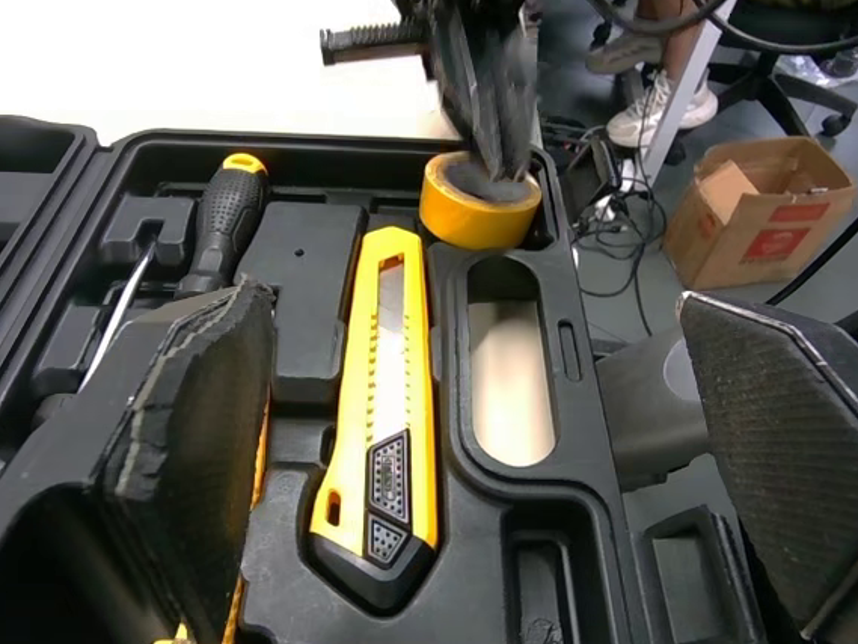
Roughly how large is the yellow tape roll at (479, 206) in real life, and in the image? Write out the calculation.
Physical span ~ 4.4 cm
Endpoints: (423, 186), (529, 224)
Apparent span = sqrt((529 - 423)**2 + (224 - 186)**2) = 113 px
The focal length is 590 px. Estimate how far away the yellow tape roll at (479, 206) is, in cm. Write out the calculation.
Depth = focal length * physical span / apparent span = 590 * 4.4 / 113 = 23.0 cm
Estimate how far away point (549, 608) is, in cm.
16.7
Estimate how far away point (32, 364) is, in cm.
18.9
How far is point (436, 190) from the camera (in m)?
0.226
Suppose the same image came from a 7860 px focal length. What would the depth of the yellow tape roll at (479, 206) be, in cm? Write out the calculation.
Depth = focal length * physical span / apparent span = 7860 * 4.4 / 113 = 306.1 cm
